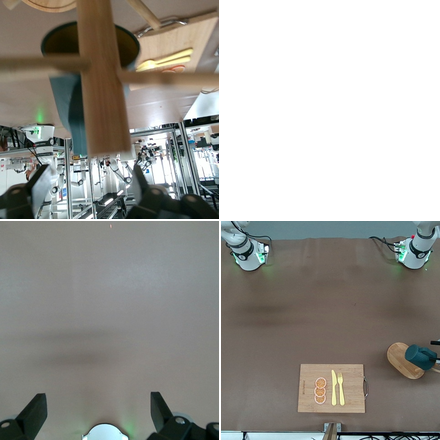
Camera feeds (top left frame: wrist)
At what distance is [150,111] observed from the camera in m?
1.194

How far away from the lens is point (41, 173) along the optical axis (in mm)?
132

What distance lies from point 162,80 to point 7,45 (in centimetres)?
44.5

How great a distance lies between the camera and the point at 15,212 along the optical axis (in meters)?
0.085

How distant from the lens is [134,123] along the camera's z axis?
151.4 centimetres

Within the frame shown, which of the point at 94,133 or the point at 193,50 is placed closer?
the point at 94,133

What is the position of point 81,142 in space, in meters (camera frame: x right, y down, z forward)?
(-0.023, 0.028, 0.145)

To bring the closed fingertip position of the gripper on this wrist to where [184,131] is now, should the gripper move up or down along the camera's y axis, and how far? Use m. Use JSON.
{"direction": "down", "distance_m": 0.141}

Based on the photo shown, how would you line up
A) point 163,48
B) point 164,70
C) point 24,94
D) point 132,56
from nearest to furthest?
point 132,56, point 163,48, point 164,70, point 24,94

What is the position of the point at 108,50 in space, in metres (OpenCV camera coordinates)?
(-0.001, -0.032, 0.097)

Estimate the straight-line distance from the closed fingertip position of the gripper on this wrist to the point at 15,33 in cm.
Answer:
37.1

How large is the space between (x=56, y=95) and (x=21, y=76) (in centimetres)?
5.9

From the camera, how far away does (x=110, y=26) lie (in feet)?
0.336

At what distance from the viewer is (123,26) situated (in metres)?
0.405

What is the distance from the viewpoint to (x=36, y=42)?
16.34 inches

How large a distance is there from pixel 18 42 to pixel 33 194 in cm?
40.2

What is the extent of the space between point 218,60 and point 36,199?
696 mm

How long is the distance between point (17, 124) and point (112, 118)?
3.804ft

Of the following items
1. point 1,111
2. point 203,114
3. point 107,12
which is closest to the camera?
point 107,12

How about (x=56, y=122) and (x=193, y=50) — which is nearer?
(x=193, y=50)

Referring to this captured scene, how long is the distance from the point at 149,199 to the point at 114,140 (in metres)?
0.047

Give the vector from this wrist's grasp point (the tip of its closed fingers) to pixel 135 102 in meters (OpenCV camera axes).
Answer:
(0.157, -0.102, 0.793)

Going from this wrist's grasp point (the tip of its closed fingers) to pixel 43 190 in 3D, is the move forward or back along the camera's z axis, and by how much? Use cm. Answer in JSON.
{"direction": "back", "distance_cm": 3.7}

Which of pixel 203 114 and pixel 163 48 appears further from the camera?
pixel 203 114

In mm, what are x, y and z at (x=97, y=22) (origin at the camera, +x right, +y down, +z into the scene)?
(-7, -50, 101)

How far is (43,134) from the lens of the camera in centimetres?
115.3

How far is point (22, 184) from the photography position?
11.4 cm
